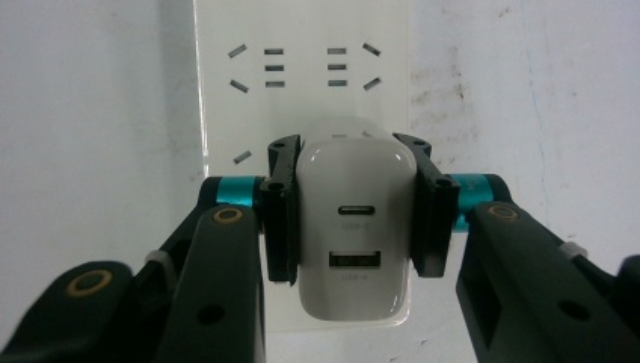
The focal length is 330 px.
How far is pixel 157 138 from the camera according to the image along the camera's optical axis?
0.16 m

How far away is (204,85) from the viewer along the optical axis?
0.13m

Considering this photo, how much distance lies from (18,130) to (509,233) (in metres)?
0.20

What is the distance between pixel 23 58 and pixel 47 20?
0.02 m

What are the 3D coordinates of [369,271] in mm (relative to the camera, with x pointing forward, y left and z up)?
(101, -15, -27)

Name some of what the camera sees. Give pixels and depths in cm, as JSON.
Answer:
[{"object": "white USB charger", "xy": [352, 233], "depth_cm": 9.7}, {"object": "power strip", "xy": [302, 68], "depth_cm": 13.0}]

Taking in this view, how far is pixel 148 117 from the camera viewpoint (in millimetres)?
156

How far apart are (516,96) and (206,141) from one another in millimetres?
153

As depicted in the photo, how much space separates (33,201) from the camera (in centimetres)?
15.7

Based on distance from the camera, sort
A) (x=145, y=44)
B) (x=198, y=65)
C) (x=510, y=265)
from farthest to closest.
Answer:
1. (x=145, y=44)
2. (x=198, y=65)
3. (x=510, y=265)

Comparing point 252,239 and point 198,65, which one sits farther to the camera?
point 198,65

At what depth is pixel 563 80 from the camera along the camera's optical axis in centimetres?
16.6

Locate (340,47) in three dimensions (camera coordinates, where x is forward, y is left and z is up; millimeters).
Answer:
(130, -9, 53)

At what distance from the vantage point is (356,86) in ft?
0.43

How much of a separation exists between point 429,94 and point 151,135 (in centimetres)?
13.8

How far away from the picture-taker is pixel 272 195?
0.08 metres

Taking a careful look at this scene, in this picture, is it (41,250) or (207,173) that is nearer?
(207,173)

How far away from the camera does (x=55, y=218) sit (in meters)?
0.16
